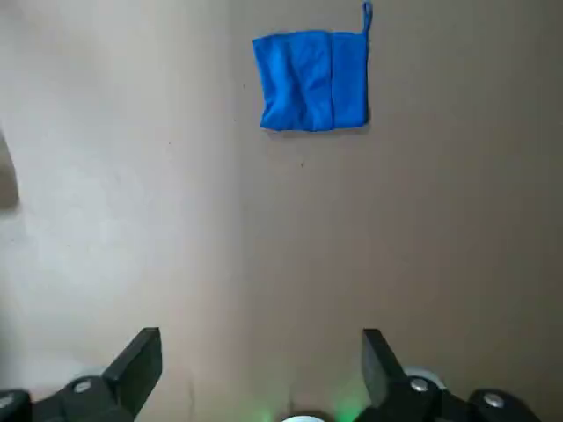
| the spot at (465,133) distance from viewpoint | 55.6 cm |
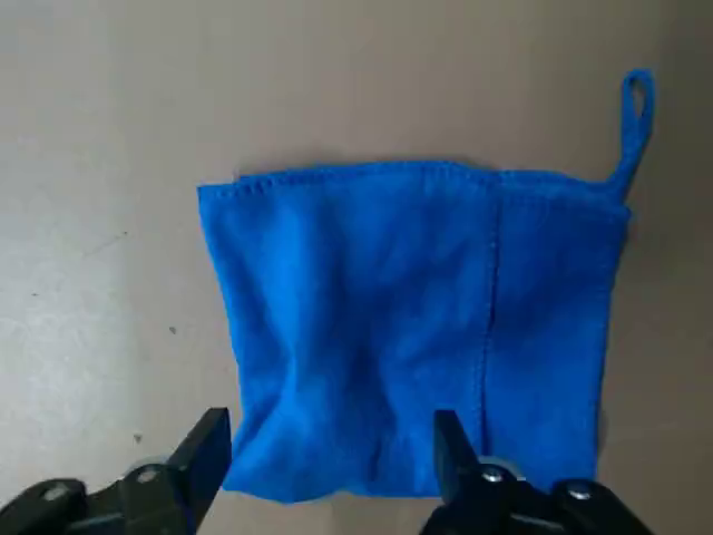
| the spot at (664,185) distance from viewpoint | 18.5 cm |
